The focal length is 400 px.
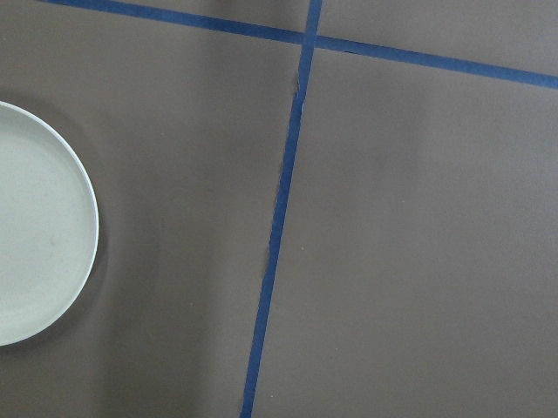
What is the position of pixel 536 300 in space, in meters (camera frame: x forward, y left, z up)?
(0.353, -0.225, -0.082)

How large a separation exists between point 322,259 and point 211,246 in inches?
3.81

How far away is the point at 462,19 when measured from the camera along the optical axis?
338 mm

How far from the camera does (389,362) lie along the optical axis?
0.35 metres

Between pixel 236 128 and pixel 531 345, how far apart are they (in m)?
0.32

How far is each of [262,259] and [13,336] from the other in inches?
8.52

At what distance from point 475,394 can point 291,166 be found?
259 mm

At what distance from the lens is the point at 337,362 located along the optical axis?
35.5 cm

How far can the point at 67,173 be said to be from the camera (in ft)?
1.11

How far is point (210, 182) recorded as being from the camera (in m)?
0.35

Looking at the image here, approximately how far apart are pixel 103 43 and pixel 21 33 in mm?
71

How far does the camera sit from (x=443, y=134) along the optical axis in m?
0.34

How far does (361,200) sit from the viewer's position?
1.140 feet

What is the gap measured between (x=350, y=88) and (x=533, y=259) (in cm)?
21.8

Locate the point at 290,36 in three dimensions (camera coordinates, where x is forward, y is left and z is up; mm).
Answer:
(339, -9, 144)

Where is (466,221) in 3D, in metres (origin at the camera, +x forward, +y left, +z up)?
(0.348, -0.161, -0.012)

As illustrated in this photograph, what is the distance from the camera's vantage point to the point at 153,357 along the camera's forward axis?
14.00 inches

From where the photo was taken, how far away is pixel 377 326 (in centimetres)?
35.4
